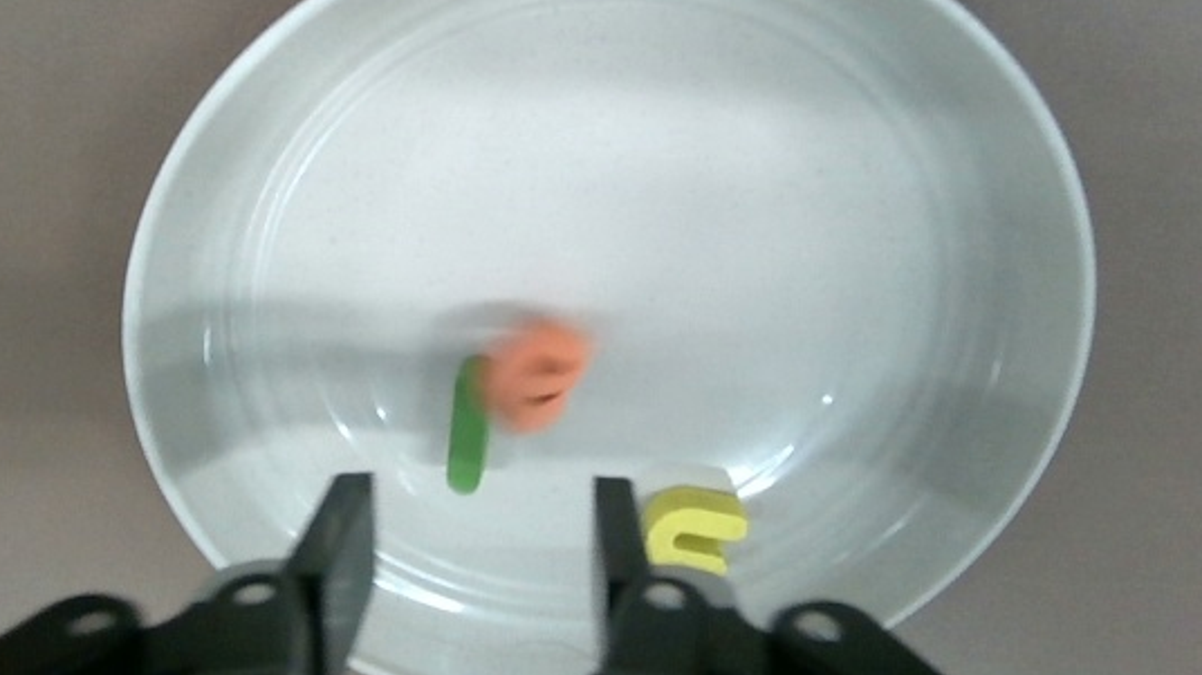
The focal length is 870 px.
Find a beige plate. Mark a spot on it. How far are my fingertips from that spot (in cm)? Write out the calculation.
Where the fingertips would meet: at (486, 528), depth ≈ 16.4 cm
Beige plate: at (898, 119), depth ≈ 17.4 cm
Forward = object depth - fingertip depth = 17.4 - 16.4 = 1.0 cm
Right of the fingertips ≈ 8.2 cm
Down from the fingertips ≈ -7.8 cm
Distance = √(forward² + right² + down²) = √(1.0² + 8.2² + (-7.8)²) = 11.4 cm
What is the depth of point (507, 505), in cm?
21.8
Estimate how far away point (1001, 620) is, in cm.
24.8
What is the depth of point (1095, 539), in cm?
23.6
